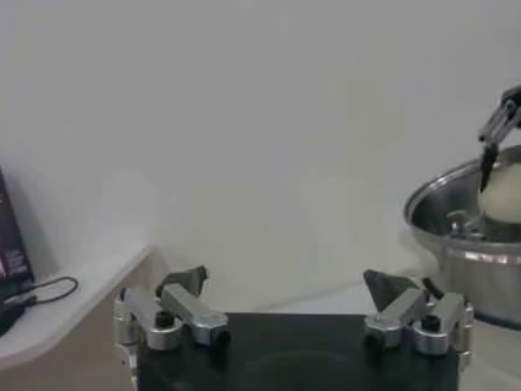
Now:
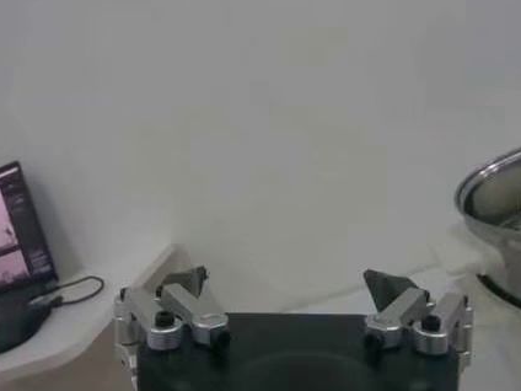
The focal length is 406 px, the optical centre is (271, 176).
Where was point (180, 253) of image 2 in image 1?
[155, 255]
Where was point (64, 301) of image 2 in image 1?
[38, 301]
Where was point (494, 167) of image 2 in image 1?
[443, 180]
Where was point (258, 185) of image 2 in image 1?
[232, 191]
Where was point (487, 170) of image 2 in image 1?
[436, 183]
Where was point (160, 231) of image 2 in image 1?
[136, 234]
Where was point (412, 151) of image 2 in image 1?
[378, 162]
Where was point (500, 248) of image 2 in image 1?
[438, 255]
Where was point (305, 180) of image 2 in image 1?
[276, 187]
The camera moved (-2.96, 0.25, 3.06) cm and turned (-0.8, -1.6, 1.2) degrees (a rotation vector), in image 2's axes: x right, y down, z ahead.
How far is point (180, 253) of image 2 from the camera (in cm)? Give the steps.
Same point in image 1: (155, 255)
Lens distortion: small
Without the rotation = (155, 255) rotated by (0.8, 1.6, -1.2) degrees = (169, 251)
Shift in x = 169 - 180 = -11 px
Pixels from centre = 169 - 271 = -102 px
Depth = (focal length * move right - pixels from centre * move ahead) / shift = (406 * (-2.96) - (-102) * 3.06) / (-11) = (-1201.76 - (-312.12)) / (-11) = -889.64 / (-11) = 80.9 cm
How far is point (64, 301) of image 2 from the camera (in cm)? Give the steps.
Same point in image 1: (38, 301)
Lens distortion: small
Without the rotation = (38, 301) rotated by (0.8, 1.6, -1.2) degrees = (56, 298)
Shift in x = 56 - 64 = -8 px, too small to triangulate
Depth by eye: about 66.0 cm
